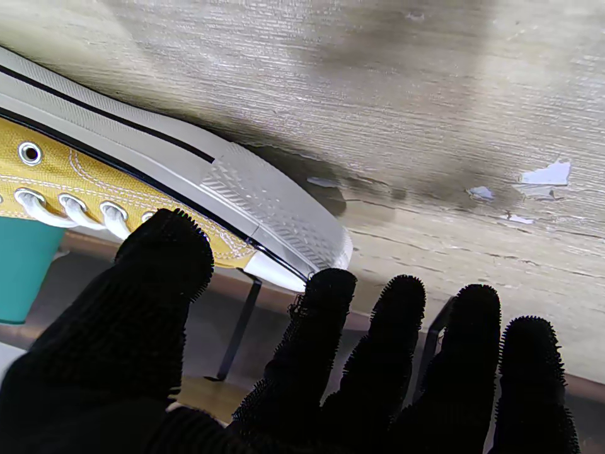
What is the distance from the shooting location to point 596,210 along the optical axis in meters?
0.113

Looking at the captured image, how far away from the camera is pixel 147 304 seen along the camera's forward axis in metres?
0.070

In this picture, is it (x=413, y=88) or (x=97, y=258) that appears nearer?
(x=413, y=88)

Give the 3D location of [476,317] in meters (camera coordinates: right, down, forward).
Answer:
(0.052, 0.027, 0.098)

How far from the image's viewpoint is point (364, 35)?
87 mm

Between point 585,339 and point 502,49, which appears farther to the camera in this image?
point 585,339

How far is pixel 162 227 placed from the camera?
0.278 feet

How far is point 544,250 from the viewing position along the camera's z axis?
15.2cm

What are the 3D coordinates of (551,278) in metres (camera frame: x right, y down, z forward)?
(0.136, 0.028, 0.176)

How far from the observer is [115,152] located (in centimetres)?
14.2

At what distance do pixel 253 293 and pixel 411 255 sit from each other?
0.364 meters

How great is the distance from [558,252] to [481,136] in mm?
87

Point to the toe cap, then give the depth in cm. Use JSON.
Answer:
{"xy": [279, 208], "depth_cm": 14.3}

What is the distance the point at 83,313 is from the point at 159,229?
0.024m

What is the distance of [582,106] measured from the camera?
0.081m

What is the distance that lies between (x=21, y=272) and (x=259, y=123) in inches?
15.10

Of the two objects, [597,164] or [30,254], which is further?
[30,254]

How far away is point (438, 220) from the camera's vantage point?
16.3 cm
